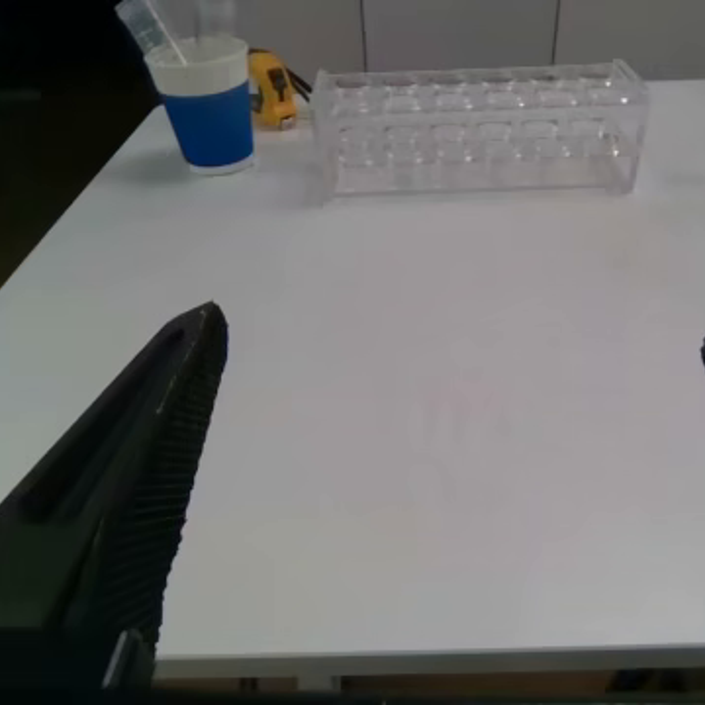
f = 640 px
true width of the blue paper cup at (x=202, y=87) = 6.4 centimetres
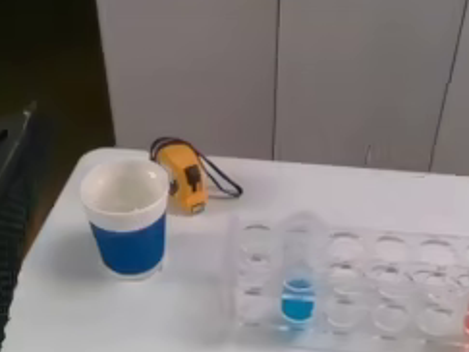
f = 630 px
true width of the blue-and-white paper cup at (x=126, y=184) = 6.4 centimetres
